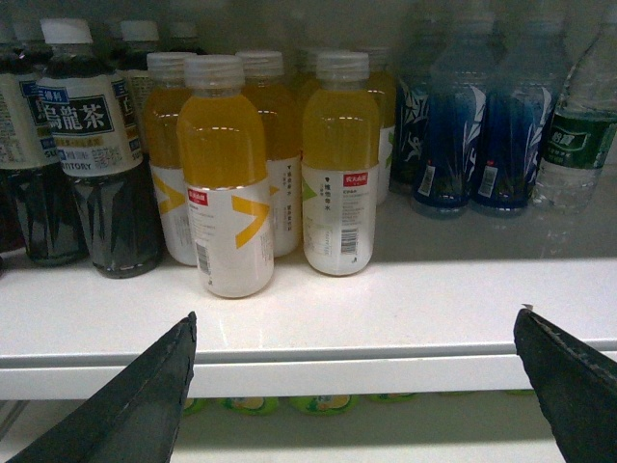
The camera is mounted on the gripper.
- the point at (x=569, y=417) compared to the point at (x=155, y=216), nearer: the point at (x=569, y=417)
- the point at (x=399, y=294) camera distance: 34.0 centimeters
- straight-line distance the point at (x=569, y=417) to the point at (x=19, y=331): 36.3 centimeters
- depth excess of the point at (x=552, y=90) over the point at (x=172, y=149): 9.4 centimeters
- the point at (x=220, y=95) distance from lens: 26.5 centimeters
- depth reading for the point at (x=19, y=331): 30.1 centimeters
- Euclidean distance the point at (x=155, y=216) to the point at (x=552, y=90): 42.3 centimeters
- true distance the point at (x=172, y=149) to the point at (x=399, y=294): 22.7 centimeters
